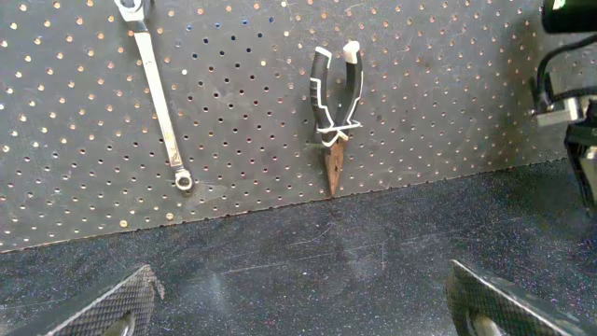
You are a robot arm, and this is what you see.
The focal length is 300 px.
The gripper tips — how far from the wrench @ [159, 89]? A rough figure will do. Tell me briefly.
I estimate 0.26 metres.
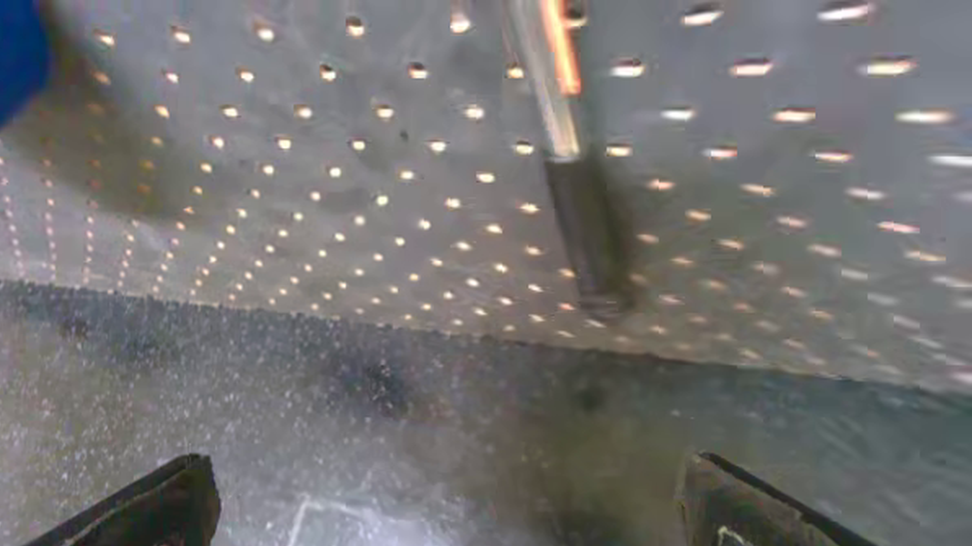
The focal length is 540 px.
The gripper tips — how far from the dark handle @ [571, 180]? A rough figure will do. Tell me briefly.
I estimate 0.09 metres.
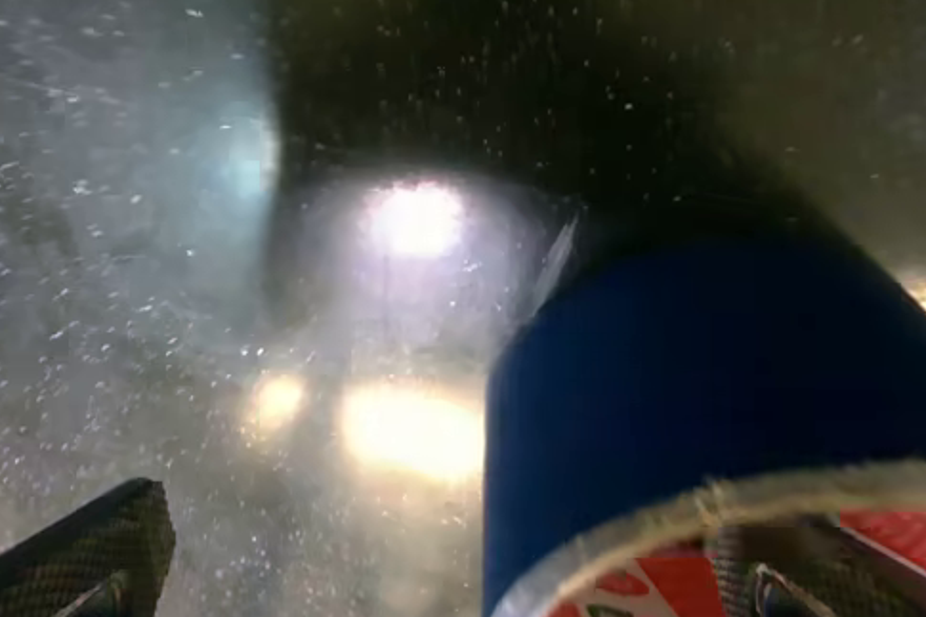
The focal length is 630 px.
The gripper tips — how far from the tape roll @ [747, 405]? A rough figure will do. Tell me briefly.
I estimate 0.05 metres.
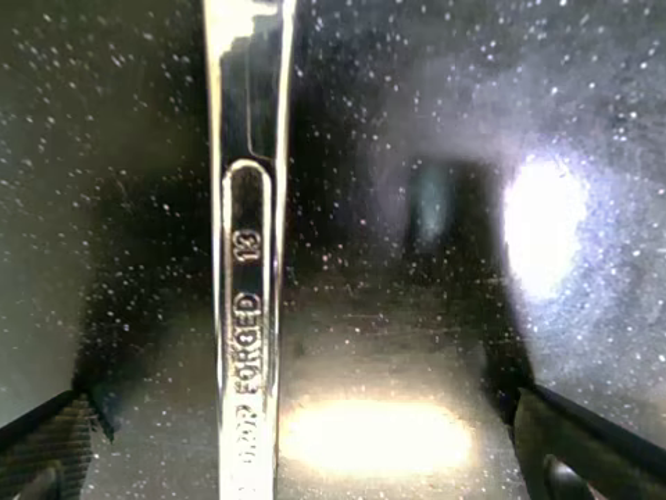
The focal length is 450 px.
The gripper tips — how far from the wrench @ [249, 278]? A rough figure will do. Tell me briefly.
I estimate 0.04 metres.
